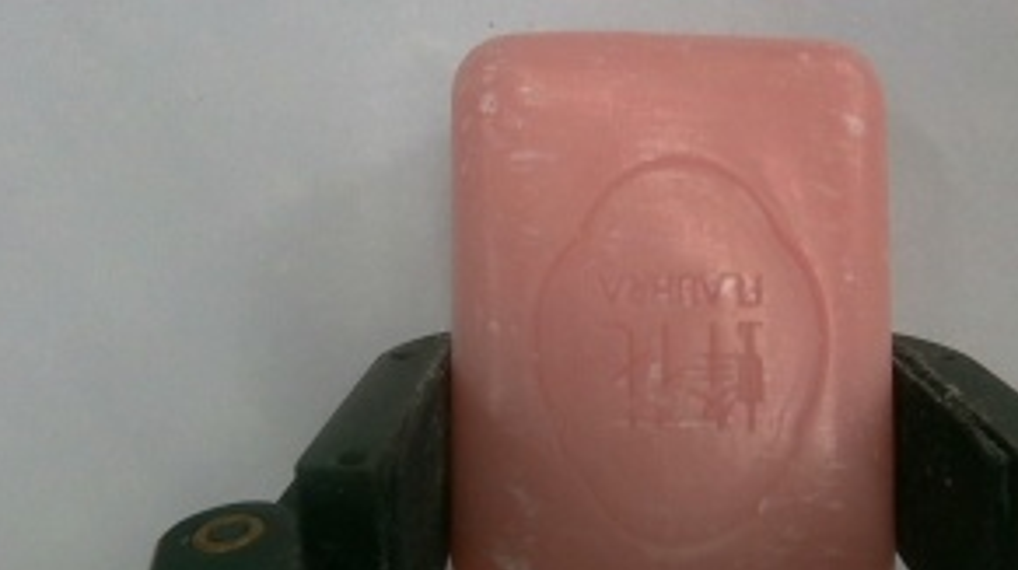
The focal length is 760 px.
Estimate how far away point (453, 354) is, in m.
0.084
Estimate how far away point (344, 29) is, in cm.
11.4
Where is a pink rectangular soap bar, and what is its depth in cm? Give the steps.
Location: (673, 298)
Opposite edges: (456, 358), (890, 358)
Size in the image = 890 − 456 = 434 px
Physical size ≈ 4.7 cm
Distance from the camera = focal length × physical size ÷ size in the image = 760 × 4.7 ÷ 434 = 8.2 cm
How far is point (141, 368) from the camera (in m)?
0.111
